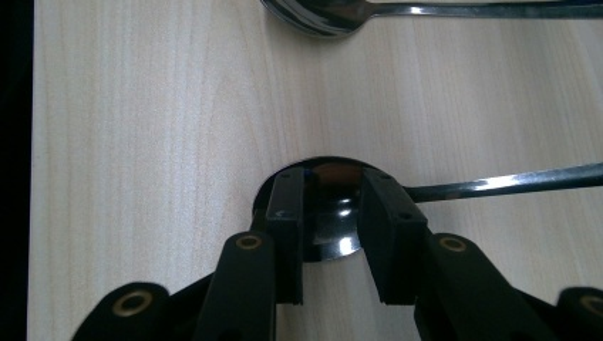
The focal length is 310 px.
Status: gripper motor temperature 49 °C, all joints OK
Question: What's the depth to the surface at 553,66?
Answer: Approximately 13.3 centimetres

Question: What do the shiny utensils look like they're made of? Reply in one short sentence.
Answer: They seem to be made of polished metal.

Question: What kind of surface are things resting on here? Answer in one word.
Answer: Table

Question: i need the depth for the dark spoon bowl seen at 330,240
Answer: Approximately 9.5 centimetres

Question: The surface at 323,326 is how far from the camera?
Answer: Approximately 10.8 centimetres

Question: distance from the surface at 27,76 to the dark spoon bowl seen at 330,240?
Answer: Approximately 12.1 centimetres

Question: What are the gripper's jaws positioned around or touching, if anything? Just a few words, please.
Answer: The round end of a utensil

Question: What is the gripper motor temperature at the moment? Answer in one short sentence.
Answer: The gripper motor temperature is 49 °C.

